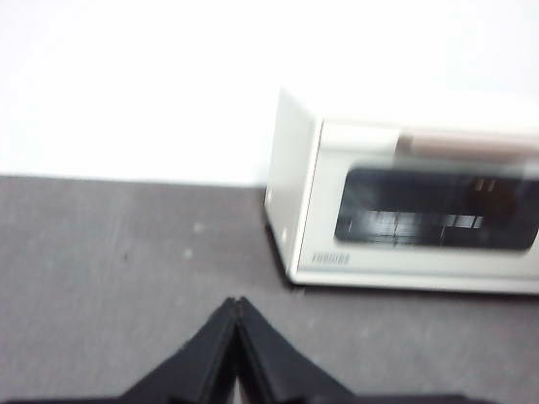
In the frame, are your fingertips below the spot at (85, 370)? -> No.
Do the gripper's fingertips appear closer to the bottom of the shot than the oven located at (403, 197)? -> Yes.
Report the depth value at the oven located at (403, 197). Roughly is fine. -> 17 inches.
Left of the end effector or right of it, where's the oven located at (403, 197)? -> Right.
